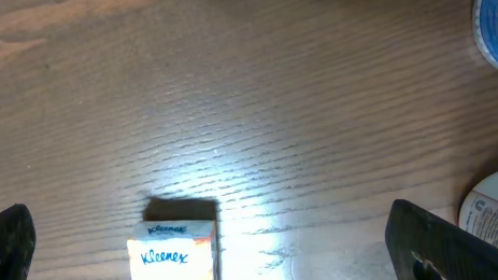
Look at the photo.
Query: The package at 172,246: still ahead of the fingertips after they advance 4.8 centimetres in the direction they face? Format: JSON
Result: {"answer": true}
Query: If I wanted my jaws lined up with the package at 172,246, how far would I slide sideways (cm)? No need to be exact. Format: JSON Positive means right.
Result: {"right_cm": -2}
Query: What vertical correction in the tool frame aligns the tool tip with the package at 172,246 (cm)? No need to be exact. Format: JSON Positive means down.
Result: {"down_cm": 9}
